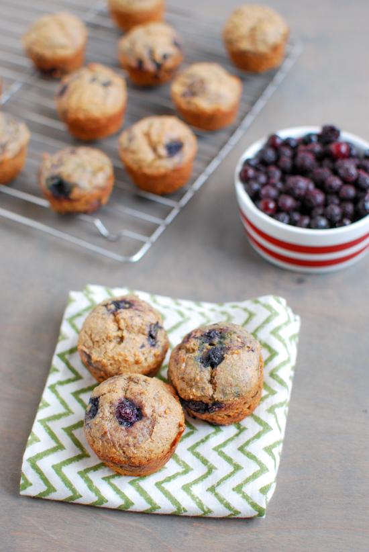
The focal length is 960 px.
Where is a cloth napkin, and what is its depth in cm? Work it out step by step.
Position in the image: (201, 446)
Edge pixels: (24, 456), (290, 392)
Span in the image = sqrt((290 - 24)**2 + (456 - 392)**2) = 274 px
Physical span ~ 13.8 cm
Distance from the camera = focal length * physical span / span in the image = 960 * 13.8 / 274 = 48.4 cm
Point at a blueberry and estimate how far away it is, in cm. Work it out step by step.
Position in the image: (202, 406)
Edge pixels: (182, 403), (221, 407)
Span in the image = sqrt((221 - 182)**2 + (407 - 403)**2) = 39 px
Physical span ~ 2.0 cm
Distance from the camera = focal length * physical span / span in the image = 960 * 2.0 / 39 = 49.2 cm
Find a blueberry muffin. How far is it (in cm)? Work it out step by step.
Position in the image: (217, 373)
Edge pixels: (211, 325), (227, 424)
Span in the image = sqrt((227 - 211)**2 + (424 - 325)**2) = 100 px
Physical span ~ 5.0 cm
Distance from the camera = focal length * physical span / span in the image = 960 * 5.0 / 100 = 48.0 cm
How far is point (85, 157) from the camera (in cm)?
60.1
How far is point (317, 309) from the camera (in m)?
0.565
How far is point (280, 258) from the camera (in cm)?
57.5
